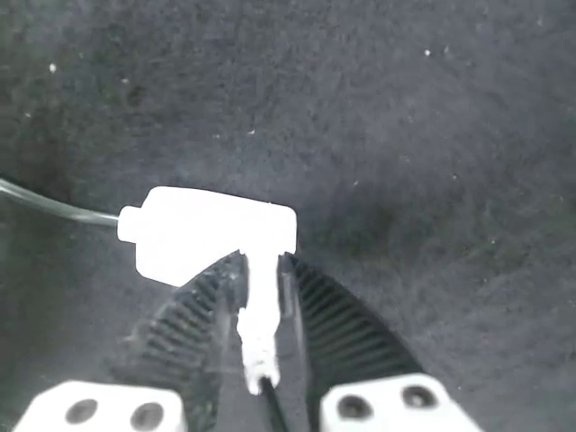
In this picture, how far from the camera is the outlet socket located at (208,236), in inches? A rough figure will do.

5 inches, roughly.

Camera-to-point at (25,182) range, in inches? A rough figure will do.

About 5 inches.

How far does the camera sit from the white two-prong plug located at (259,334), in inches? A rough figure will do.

5 inches or so.

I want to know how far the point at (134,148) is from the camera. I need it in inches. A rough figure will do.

Looks like 5 inches.

